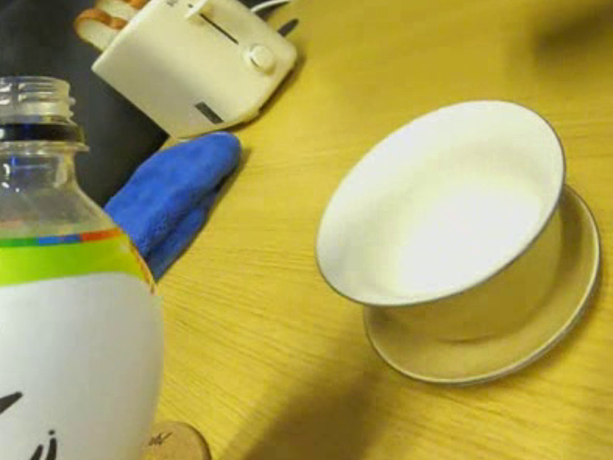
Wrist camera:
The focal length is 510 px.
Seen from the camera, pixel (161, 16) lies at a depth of 40.4 cm.
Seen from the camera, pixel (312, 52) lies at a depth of 51.1 cm.
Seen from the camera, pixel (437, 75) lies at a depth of 31.5 cm.
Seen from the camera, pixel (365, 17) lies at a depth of 48.6 cm.
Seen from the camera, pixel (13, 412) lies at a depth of 6.7 cm.
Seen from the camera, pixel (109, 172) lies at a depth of 65.2 cm.
